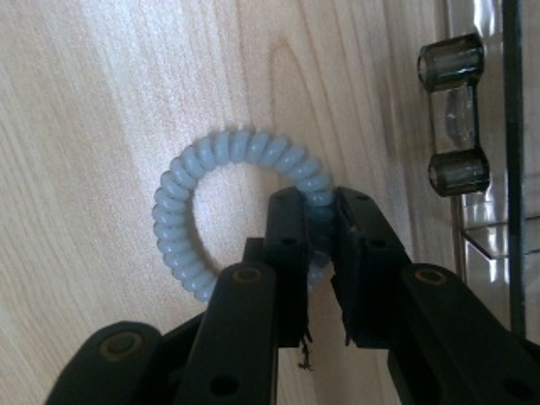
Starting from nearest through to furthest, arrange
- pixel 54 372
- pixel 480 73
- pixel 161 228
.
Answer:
pixel 480 73
pixel 161 228
pixel 54 372

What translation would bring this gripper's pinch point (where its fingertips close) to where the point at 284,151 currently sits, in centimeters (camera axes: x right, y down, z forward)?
(-0.8, -2.2, -1.6)

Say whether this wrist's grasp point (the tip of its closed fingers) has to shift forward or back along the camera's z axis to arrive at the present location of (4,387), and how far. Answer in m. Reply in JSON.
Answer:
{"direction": "forward", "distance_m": 0.018}

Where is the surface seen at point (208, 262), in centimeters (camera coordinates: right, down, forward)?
(-1.9, 1.8, 11.3)

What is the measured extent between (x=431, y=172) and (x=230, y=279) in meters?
0.054

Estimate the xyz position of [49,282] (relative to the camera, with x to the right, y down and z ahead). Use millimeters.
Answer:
(-69, 25, 116)

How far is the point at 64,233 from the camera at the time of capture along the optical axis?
111mm

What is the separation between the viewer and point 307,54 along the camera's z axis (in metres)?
0.093

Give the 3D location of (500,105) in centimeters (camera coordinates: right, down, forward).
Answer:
(6.1, -2.6, 9.5)

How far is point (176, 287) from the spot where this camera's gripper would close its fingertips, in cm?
4.6

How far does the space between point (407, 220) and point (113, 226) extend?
0.087 meters

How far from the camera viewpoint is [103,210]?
0.108m

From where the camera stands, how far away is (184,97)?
0.098 m

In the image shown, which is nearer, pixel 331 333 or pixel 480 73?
pixel 480 73

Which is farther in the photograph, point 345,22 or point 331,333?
point 331,333

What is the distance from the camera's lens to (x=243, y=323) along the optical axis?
0.060 metres

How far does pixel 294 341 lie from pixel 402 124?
0.063 meters

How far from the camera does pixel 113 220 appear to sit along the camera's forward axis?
109mm

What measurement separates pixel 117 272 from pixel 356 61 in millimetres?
93

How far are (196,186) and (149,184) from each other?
1.3cm

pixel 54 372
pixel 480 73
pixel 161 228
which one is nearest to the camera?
pixel 480 73

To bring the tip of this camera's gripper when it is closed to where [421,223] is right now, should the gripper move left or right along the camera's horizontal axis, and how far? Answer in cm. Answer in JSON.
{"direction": "right", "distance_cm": 3.2}

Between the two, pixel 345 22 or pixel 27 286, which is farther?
pixel 27 286

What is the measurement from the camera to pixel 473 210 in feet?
0.343

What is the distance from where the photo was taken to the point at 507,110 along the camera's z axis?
0.070 meters

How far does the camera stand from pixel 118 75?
9.6 centimetres

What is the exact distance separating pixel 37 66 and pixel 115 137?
0.026m
